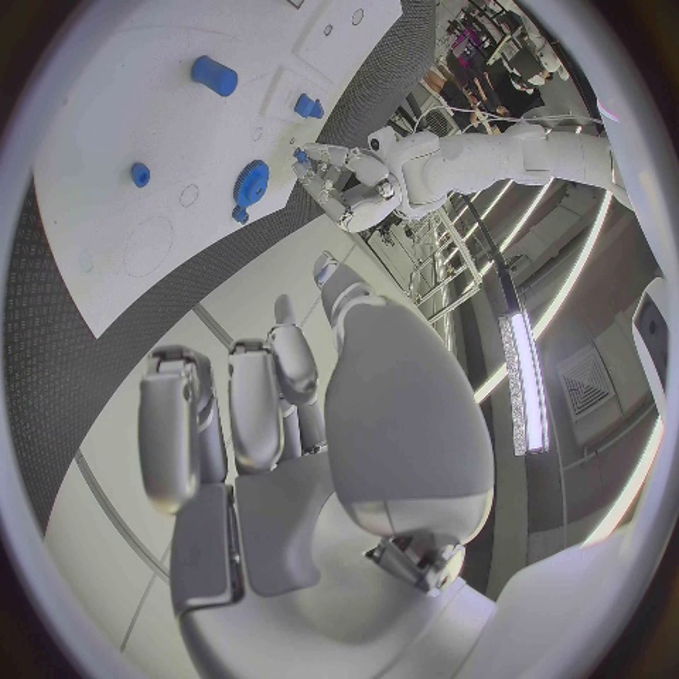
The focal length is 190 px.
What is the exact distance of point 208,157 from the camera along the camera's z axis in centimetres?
13.7

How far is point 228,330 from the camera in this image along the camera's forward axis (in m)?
1.054

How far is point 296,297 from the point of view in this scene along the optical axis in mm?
1309

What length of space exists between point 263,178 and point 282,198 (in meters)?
0.136

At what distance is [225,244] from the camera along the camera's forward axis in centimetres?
28.3

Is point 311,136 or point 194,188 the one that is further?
point 311,136

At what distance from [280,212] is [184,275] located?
0.250m

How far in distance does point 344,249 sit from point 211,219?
1.370 meters

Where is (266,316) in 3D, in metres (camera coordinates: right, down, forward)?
(-0.432, -0.116, 1.201)

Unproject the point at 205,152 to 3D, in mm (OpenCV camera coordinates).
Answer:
(-126, -148, 129)

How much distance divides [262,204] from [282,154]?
8.7cm

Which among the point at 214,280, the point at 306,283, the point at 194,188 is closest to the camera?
the point at 194,188

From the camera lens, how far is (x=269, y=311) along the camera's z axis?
3.954 feet

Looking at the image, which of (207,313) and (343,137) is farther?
(207,313)

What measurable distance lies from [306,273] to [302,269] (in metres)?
0.040

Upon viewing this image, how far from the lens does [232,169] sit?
17.9 cm

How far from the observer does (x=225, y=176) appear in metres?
0.178

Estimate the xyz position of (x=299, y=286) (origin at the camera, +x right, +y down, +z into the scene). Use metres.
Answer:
(-0.242, -0.299, 1.343)

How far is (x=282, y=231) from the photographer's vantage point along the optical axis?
0.487 meters

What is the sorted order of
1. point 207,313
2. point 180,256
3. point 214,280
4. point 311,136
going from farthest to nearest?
1. point 207,313
2. point 214,280
3. point 311,136
4. point 180,256

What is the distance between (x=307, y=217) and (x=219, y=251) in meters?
0.383

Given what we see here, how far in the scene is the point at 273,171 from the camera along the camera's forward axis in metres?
0.256

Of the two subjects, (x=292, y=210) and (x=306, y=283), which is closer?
(x=292, y=210)
